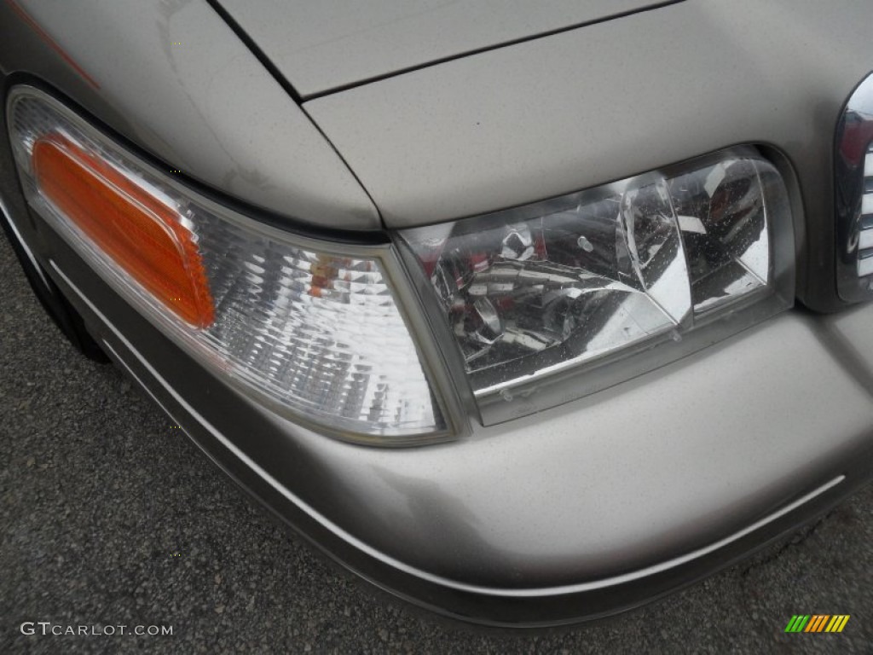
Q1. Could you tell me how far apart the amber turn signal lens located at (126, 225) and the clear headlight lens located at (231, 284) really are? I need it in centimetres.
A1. I'd say 11.4 centimetres.

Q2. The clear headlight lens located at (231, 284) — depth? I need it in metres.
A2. The camera is 0.903 metres from the clear headlight lens located at (231, 284).

